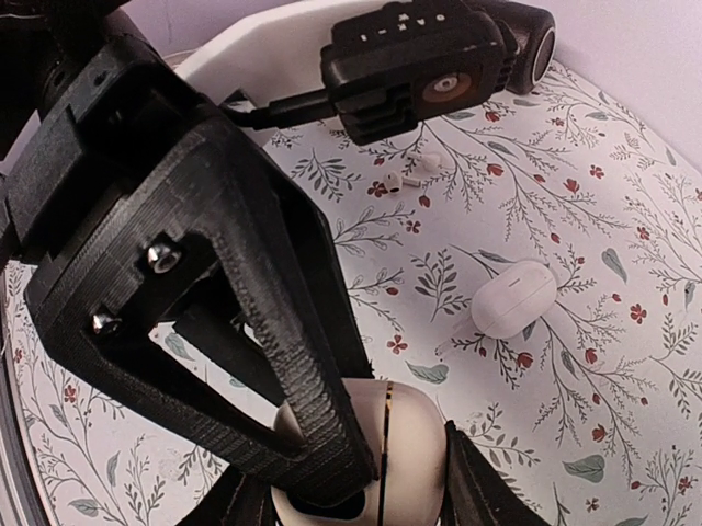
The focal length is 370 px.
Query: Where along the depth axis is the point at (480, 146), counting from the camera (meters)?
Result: 0.318m
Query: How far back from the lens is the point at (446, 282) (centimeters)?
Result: 25.9cm
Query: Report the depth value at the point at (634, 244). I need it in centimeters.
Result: 25.8cm
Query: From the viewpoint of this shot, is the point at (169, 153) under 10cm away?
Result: Yes
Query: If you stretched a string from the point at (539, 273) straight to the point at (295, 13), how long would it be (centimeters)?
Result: 21.7cm
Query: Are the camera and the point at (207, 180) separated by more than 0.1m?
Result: No
